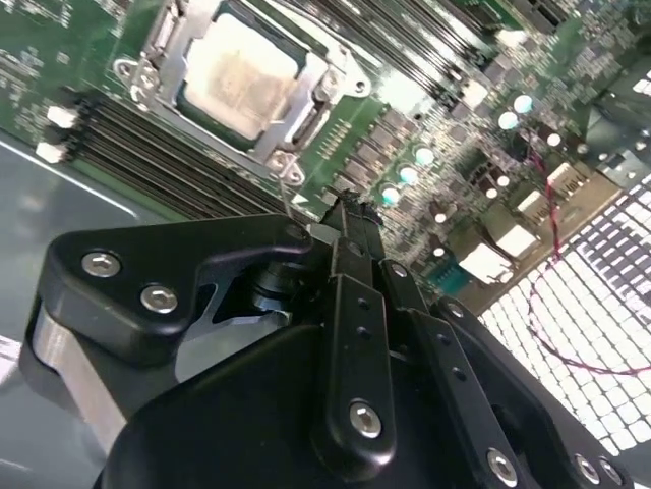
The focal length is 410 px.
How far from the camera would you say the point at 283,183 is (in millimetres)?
215

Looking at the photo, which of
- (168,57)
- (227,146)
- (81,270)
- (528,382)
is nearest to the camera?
(81,270)

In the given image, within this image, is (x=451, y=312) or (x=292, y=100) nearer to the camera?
(x=451, y=312)

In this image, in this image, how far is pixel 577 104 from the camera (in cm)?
19.1

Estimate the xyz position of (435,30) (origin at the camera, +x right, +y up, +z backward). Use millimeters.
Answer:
(48, 92, -173)

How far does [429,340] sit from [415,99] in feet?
0.448

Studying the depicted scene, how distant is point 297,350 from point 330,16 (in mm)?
150

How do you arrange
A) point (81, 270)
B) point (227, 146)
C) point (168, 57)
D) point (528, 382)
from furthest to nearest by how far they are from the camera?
1. point (227, 146)
2. point (168, 57)
3. point (528, 382)
4. point (81, 270)

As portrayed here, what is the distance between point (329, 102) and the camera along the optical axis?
0.188 m

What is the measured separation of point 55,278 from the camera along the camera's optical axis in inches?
2.57

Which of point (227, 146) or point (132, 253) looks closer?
point (132, 253)

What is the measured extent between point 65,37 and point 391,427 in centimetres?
20.9

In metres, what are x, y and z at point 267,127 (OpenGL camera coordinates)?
(-0.027, 0.055, -0.192)

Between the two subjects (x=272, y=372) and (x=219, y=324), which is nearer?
(x=272, y=372)

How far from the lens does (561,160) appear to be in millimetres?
194

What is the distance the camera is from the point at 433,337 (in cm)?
9.1

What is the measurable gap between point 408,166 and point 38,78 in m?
0.182

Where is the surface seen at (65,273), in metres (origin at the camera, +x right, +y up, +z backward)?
(-0.042, -0.005, -0.065)

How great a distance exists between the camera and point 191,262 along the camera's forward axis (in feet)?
0.269

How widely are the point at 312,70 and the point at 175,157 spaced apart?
3.29 inches

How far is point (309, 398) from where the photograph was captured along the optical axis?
69mm

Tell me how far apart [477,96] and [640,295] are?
0.101 meters

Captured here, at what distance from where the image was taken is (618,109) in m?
0.179
